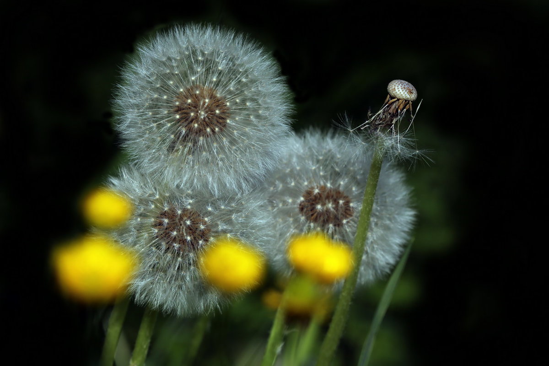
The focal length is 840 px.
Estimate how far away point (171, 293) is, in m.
0.202
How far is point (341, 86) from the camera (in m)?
0.281
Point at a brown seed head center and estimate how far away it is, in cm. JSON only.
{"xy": [199, 115], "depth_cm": 21.2}
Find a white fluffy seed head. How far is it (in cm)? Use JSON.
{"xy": [203, 109], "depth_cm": 21.2}
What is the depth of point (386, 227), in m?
0.235
